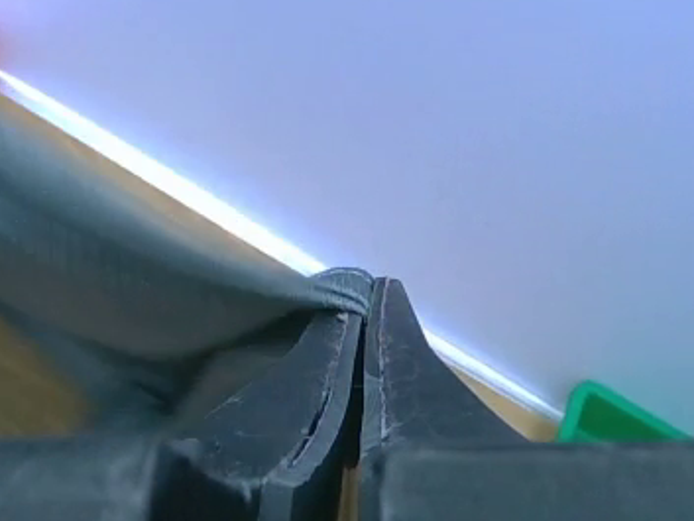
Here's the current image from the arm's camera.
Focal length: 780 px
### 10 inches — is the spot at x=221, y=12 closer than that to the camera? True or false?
False

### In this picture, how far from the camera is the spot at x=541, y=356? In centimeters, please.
70.3

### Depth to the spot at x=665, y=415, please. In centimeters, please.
68.3

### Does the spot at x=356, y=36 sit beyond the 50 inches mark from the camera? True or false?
False

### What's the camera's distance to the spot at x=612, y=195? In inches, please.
21.1

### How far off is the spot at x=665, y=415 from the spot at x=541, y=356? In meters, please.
0.119

